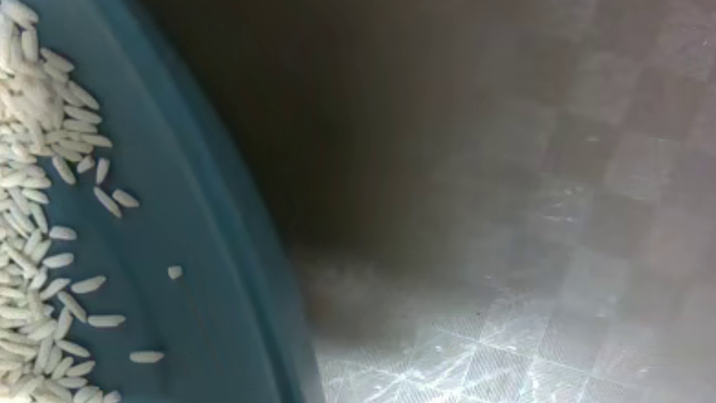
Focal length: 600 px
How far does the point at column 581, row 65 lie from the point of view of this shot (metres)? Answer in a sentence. I'd estimate 0.122 metres.
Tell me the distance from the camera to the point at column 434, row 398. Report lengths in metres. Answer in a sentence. Its depth is about 0.129 metres.
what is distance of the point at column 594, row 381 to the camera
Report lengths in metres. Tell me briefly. 0.130 metres or so.
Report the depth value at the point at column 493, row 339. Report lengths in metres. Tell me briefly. Roughly 0.128 metres from the viewpoint.
